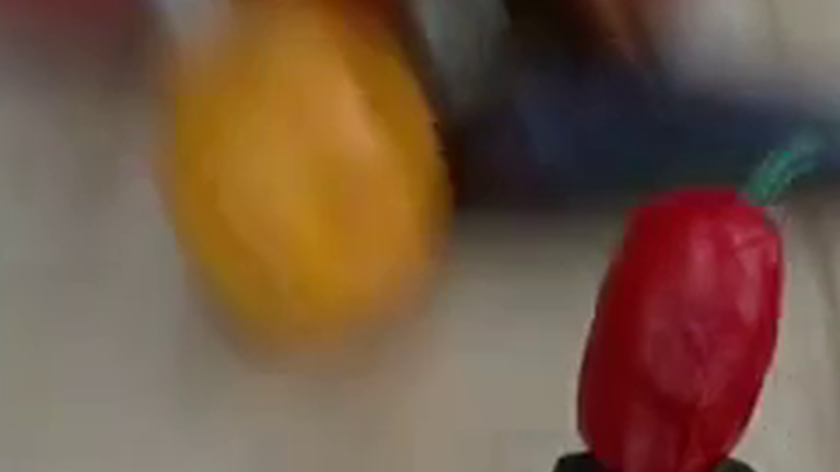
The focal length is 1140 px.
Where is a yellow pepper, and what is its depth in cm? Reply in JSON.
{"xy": [306, 187], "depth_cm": 23.1}
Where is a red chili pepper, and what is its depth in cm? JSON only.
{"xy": [680, 347], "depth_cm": 10.0}
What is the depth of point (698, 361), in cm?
10.0
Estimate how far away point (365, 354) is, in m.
0.27
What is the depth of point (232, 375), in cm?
26.2
